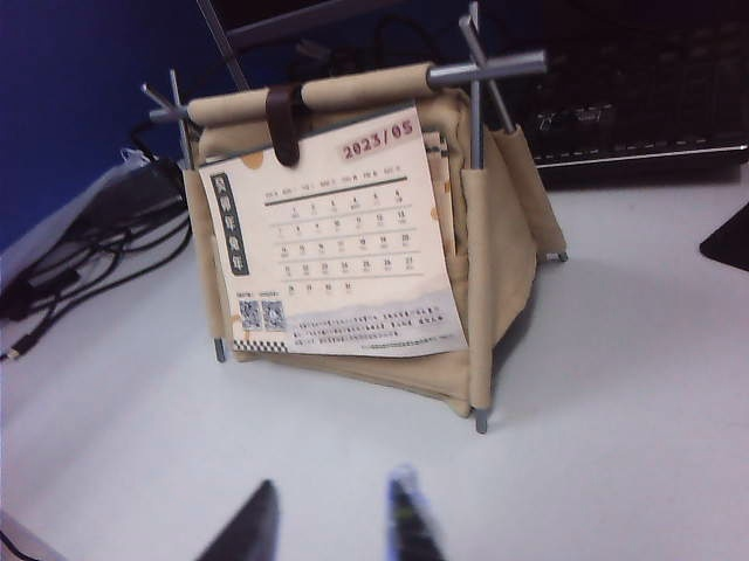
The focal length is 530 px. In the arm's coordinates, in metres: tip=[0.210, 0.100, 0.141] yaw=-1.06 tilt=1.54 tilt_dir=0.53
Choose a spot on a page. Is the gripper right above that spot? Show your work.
Page: at (334, 250)
Spot straight below the gripper: below the image
Error right in the image ≈ -0.033 m
Error up in the image ≈ 0.170 m
Image right, in the arm's axes = (cos(yaw), sin(yaw)) = (cos(-1.06), sin(-1.06)) = (0.489, -0.872)
Image up, in the arm's axes = (-sin(yaw), cos(yaw)) = (0.872, 0.489)
Move = error right · image right + error up · image up = -0.033 · (0.489, -0.872) + 0.170 · (0.872, 0.489) = (0.132, 0.112) m
Goal = tip + move = (0.210, 0.100) + (0.132, 0.112) = (0.342, 0.212) m
Length of the move = √(0.132² + 0.112²) = 0.173 m
Lined up (within 0.02 m)? 0.173 ≥ 0.02, so no
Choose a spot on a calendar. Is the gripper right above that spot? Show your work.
Calendar: at (364, 234)
Spot straight below the gripper: below the image
Error right in the image ≈ -0.015 m
Error up in the image ≈ 0.164 m
Image right, in the arm's axes = (cos(yaw), sin(yaw)) = (cos(-1.06), sin(-1.06)) = (0.489, -0.872)
Image up, in the arm's axes = (-sin(yaw), cos(yaw)) = (0.872, 0.489)
Move = error right · image right + error up · image up = -0.015 · (0.489, -0.872) + 0.164 · (0.872, 0.489) = (0.136, 0.093) m
Goal = tip + move = (0.210, 0.100) + (0.136, 0.093) = (0.346, 0.193) m
Length of the move = √(0.136² + 0.093²) = 0.165 m
Lined up (within 0.02 m)? 0.165 ≥ 0.02, so no
